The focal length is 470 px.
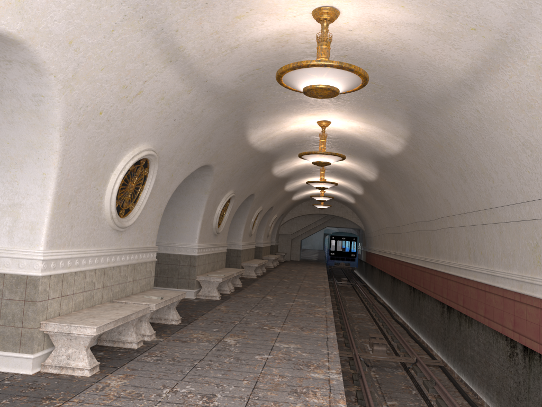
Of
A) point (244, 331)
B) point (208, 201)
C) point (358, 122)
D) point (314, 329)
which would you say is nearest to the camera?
point (244, 331)

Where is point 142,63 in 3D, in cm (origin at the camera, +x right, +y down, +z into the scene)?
(-134, -146, 489)

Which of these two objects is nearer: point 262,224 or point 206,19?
point 206,19

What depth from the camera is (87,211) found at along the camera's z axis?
5.54 m

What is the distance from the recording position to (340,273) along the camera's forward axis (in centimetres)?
3848

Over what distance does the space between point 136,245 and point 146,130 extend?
2.01m

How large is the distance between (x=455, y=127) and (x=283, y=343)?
4.01 m

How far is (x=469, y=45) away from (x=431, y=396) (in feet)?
19.4

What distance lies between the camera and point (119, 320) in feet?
17.4

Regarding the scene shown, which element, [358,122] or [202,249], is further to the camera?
[202,249]

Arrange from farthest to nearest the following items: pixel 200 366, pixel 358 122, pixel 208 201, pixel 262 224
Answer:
1. pixel 262 224
2. pixel 208 201
3. pixel 358 122
4. pixel 200 366

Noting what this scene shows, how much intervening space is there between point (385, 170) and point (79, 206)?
906 cm

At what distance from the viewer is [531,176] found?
568cm

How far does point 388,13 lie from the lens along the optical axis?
496 centimetres

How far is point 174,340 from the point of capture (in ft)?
21.4

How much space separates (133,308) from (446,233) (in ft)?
23.2

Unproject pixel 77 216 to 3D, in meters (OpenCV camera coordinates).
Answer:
(-2.21, 0.15, 5.34)

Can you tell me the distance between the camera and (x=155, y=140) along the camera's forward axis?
21.4 feet

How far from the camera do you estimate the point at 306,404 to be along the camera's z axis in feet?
14.3

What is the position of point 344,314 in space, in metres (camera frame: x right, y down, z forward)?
(2.34, 3.52, 14.89)

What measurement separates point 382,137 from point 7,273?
295 inches

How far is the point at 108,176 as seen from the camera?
5.79 m

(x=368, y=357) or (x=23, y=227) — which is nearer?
(x=23, y=227)
